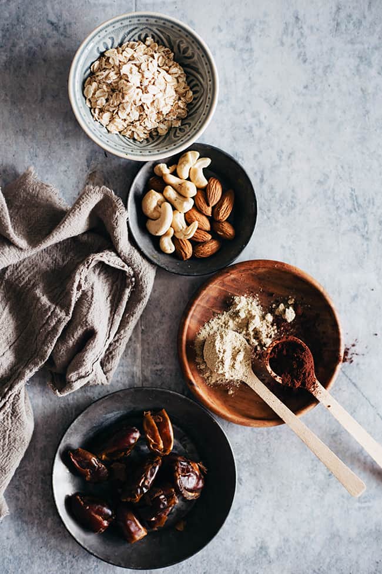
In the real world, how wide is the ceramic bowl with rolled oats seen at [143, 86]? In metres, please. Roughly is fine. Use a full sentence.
Side to side, the width of the ceramic bowl with rolled oats seen at [143, 86] is about 0.12 meters.
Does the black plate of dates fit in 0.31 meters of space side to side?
yes
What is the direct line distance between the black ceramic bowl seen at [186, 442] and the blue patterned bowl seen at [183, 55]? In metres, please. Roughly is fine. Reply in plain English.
Straight-line distance, the black ceramic bowl seen at [186, 442] to the blue patterned bowl seen at [183, 55]: 0.32 meters.
